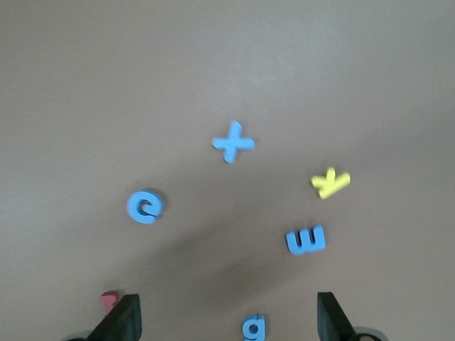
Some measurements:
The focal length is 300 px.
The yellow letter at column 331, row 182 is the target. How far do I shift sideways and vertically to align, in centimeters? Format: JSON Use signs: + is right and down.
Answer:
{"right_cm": 9.0, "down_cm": -5.0}
